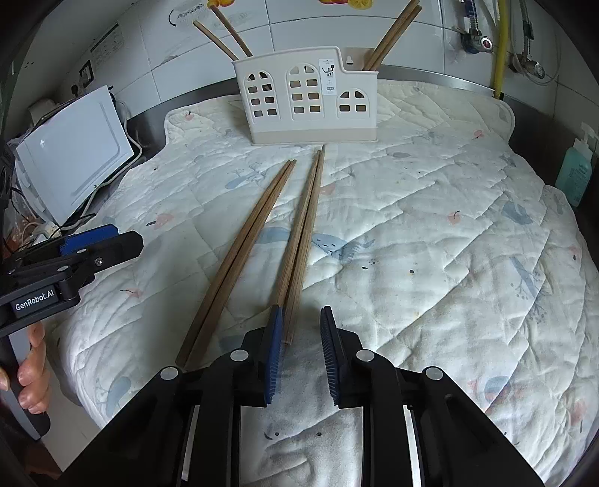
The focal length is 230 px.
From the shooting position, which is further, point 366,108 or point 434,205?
point 366,108

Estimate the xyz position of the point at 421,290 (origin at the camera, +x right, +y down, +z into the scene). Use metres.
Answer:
(0.078, 0.022, 0.130)

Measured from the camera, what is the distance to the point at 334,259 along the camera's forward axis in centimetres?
16.0

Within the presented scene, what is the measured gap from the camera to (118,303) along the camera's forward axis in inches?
6.15

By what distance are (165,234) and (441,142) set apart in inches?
15.68

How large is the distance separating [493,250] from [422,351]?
112 millimetres

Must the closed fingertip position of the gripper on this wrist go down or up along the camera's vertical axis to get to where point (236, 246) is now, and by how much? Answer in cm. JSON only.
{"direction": "up", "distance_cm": 4.3}

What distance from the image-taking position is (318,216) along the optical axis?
0.190 meters

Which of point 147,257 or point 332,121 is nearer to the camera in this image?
point 147,257

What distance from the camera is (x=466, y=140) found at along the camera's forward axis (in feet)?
0.950

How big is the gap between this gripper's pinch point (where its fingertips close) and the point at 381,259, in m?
0.068

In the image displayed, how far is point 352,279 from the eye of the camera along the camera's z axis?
14.6 centimetres

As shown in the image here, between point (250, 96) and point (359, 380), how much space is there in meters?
0.342

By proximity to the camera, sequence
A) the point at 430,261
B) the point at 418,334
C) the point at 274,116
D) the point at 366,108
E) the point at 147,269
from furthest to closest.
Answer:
the point at 274,116, the point at 366,108, the point at 147,269, the point at 430,261, the point at 418,334

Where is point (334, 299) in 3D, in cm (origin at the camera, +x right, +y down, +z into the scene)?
(2.2, 2.8, 13.9)

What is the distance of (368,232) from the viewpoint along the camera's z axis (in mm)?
171

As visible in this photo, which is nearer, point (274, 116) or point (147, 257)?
point (147, 257)

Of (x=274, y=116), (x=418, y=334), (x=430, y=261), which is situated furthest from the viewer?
(x=274, y=116)

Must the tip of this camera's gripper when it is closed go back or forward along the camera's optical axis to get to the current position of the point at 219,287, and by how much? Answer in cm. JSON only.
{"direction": "forward", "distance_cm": 2.4}

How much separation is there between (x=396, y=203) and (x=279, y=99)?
211 millimetres

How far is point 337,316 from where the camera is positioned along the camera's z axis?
13.1 centimetres

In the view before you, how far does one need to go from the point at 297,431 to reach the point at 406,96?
1.556 feet

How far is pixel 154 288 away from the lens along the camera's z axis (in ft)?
0.539

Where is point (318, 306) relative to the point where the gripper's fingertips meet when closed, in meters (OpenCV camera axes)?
(0.011, -0.005, 0.008)

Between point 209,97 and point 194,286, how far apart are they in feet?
1.474

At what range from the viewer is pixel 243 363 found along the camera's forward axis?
0.240 feet

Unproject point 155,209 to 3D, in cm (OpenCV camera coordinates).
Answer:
(-17.8, -5.7, 24.4)
